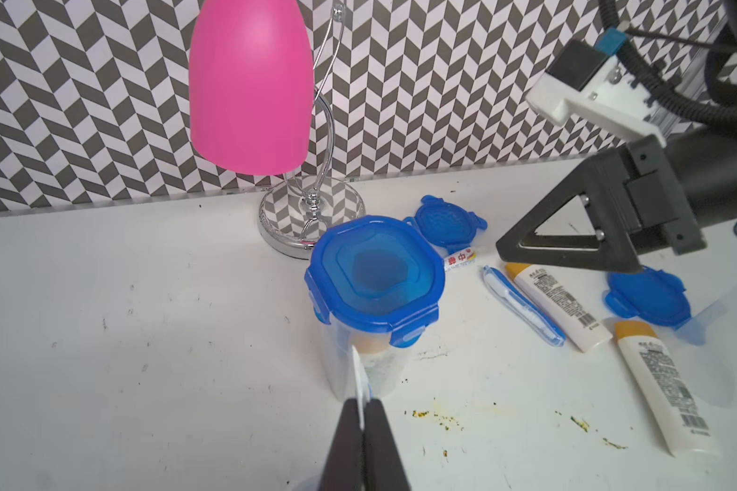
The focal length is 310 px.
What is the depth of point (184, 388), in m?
0.280
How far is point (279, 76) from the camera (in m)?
0.196
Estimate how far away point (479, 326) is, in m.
0.346
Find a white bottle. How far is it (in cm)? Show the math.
Location: (673, 405)
Edges: (646, 399), (682, 381)
Apparent size = √((682 - 646)² + (399 - 381)²) = 40 px
True size ≈ 3.6 cm
Distance = focal length · true size / apparent size = 310 · 3.6 / 40 = 27.9 cm
